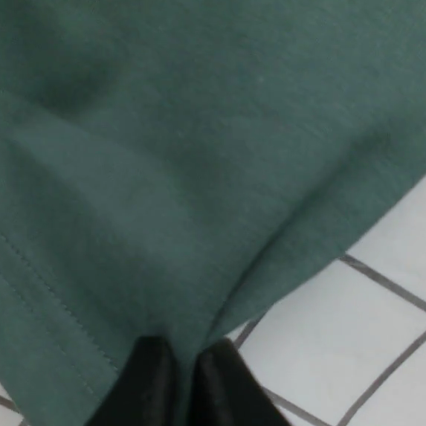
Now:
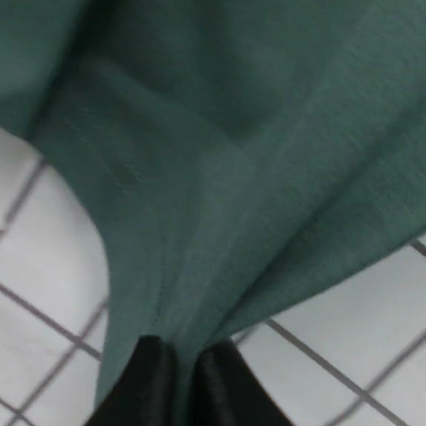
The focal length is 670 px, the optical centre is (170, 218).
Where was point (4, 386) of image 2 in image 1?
out of view
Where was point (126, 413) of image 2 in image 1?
on the gripper
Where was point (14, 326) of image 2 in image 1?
out of view
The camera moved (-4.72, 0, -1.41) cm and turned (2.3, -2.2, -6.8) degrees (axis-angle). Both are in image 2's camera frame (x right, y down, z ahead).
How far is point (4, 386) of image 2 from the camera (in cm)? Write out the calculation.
Match in image 1: out of view, so can't triangulate
Depth ≈ 24.3 cm
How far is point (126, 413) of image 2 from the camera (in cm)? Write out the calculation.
Match in image 1: it moves with the camera, so can't triangulate
Depth ≈ 8.7 cm
